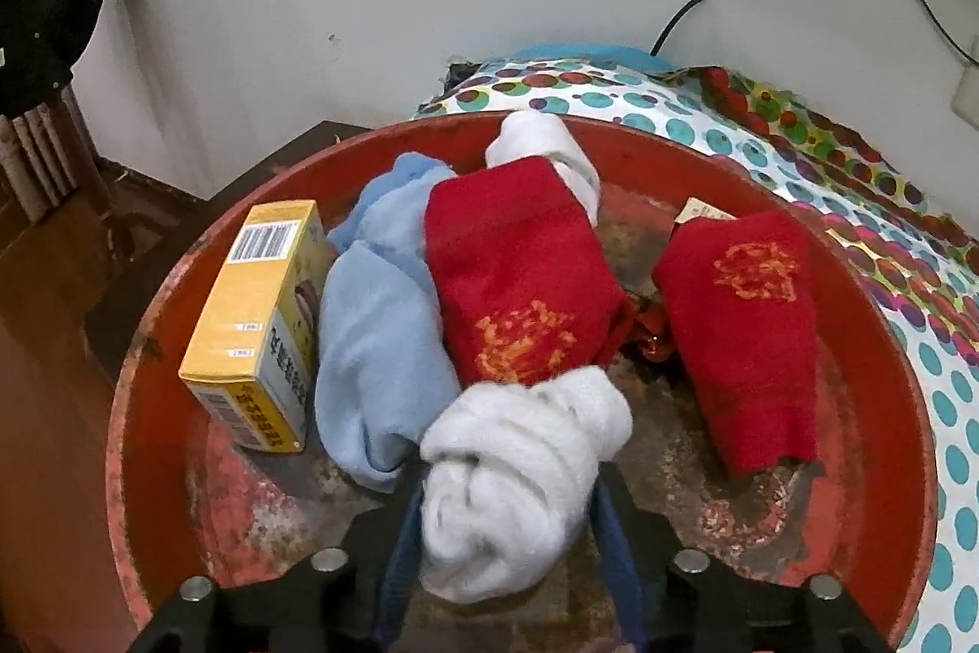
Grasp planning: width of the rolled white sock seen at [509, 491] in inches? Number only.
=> 1.6
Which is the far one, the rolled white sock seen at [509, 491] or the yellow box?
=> yellow box
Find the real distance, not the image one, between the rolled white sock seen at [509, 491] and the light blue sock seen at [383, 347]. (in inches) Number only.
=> 2.1
